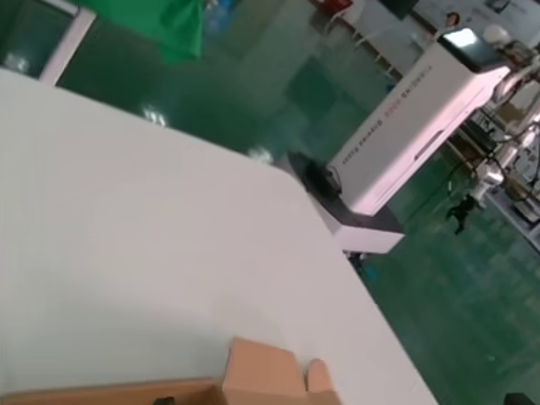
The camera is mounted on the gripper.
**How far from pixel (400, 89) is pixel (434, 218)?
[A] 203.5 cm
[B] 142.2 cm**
[A]

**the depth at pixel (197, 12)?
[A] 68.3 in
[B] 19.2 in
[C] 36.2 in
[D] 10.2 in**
[A]

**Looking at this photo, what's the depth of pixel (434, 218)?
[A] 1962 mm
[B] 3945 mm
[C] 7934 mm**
[B]

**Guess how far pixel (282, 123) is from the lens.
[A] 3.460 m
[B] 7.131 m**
[A]

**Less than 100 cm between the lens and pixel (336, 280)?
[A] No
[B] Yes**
[B]

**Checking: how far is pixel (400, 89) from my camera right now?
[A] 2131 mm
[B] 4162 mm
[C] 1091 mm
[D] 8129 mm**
[A]

